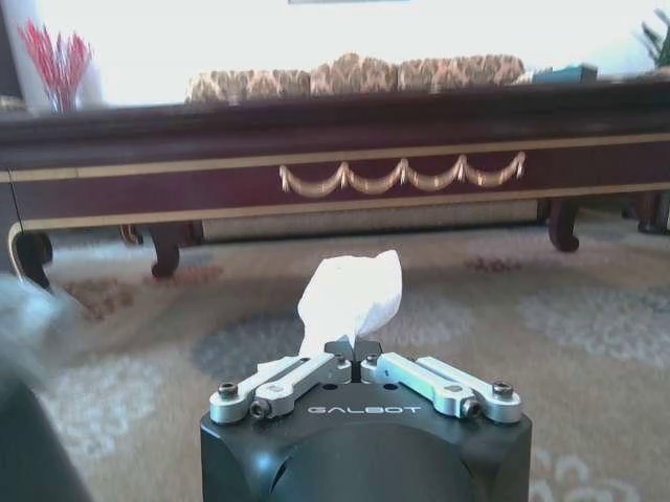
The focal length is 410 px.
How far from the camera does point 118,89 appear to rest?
265.1 cm

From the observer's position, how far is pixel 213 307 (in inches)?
45.94

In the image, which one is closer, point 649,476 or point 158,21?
point 649,476

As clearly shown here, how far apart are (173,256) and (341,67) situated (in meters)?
1.57

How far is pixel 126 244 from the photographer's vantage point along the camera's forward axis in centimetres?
217.4

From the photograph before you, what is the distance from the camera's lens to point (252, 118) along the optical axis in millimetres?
701

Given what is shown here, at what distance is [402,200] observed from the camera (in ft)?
2.51

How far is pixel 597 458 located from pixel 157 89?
291.4 centimetres

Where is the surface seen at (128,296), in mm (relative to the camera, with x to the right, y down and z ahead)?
(-647, 140, 1308)

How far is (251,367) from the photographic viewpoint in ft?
2.69

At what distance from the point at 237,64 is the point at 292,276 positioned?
1.84 meters

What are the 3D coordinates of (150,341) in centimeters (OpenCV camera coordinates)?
(-42.5, 21.0, 96.5)

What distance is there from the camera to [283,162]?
2.418ft

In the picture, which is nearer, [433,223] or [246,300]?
[246,300]

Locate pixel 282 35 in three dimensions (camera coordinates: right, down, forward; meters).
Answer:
(-0.305, -1.393, 2.598)

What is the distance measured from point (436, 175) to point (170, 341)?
2.299 feet

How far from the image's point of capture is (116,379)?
2.632ft

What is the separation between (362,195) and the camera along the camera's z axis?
759 mm

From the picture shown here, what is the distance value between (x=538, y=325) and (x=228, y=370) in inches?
27.02

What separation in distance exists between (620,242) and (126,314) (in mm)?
1786

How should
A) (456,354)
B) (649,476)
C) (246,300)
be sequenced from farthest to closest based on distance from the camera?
(246,300)
(456,354)
(649,476)

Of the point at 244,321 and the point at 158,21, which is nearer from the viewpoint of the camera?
the point at 244,321

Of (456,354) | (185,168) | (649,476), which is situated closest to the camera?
(649,476)
